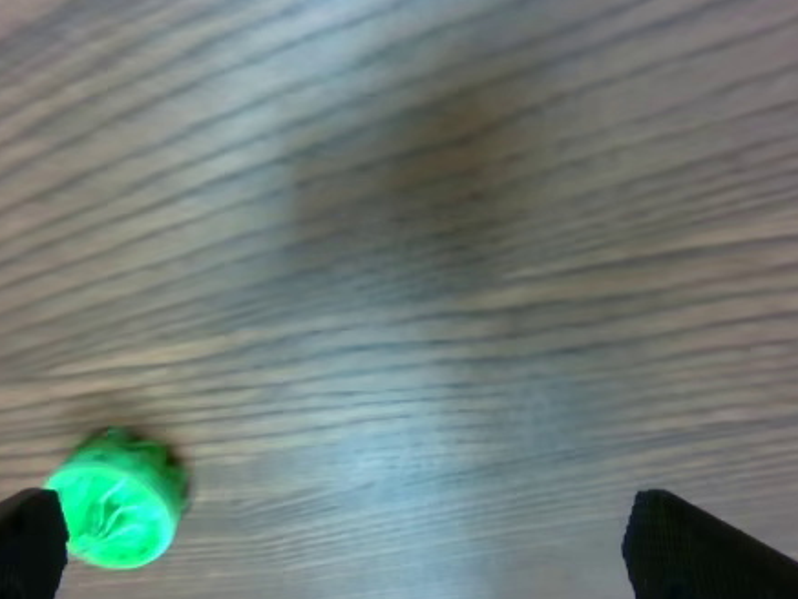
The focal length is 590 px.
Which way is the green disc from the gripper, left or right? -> Left.
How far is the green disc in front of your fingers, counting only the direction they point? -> 9.8 cm.
